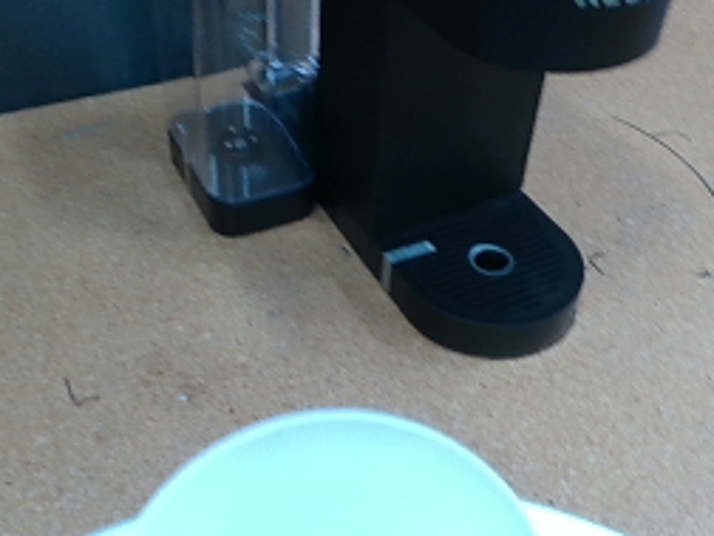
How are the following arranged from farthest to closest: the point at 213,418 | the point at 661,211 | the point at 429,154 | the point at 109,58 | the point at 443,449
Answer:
the point at 109,58 → the point at 661,211 → the point at 429,154 → the point at 213,418 → the point at 443,449

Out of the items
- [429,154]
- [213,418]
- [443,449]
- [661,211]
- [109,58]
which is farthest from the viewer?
[109,58]

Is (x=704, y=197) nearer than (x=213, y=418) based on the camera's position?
No

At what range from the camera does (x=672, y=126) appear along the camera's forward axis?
715 mm

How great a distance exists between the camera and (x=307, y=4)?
0.450 meters

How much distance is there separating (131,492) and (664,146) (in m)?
0.485

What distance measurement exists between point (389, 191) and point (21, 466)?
0.254m

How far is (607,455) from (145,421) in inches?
9.86

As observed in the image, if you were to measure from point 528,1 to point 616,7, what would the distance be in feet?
0.124

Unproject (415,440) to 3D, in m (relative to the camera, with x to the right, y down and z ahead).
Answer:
(0.011, 0.032, 0.163)

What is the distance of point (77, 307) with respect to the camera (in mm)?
537

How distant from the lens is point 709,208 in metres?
0.635

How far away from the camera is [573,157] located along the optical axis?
2.221 ft

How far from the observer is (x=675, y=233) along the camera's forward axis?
2.005 feet

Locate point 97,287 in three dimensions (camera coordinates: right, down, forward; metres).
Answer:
(-0.162, 0.012, 0.551)

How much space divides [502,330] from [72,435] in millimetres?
243

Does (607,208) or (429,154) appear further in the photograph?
(607,208)

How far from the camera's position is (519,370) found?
0.512 meters

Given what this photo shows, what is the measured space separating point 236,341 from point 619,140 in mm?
365

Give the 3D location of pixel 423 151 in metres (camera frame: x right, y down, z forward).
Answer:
(0.040, -0.071, 0.524)

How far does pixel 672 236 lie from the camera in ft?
2.000

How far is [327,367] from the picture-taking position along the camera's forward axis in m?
0.509

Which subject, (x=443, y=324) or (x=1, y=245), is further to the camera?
(x=1, y=245)
